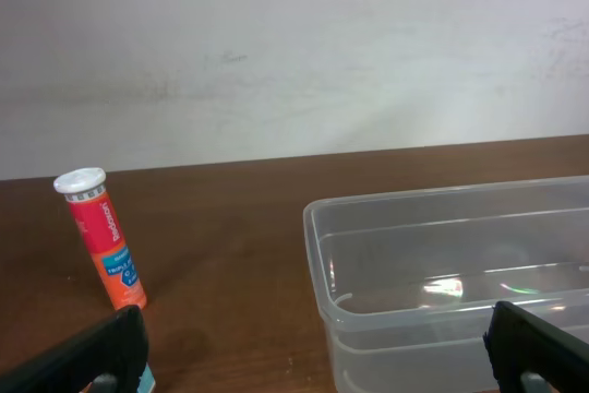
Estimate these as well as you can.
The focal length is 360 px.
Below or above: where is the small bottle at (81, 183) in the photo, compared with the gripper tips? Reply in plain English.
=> The small bottle at (81, 183) appears above the gripper tips in the photo.
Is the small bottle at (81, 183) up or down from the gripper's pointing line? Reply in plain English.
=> The gripper should go down.
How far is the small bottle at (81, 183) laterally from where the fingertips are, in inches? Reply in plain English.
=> 6.9 inches left.
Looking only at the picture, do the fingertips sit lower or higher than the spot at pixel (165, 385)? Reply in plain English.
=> In the picture, the fingertips appear higher than the spot at pixel (165, 385).
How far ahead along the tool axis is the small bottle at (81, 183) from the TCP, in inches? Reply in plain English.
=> About 6.4 inches, forward only.
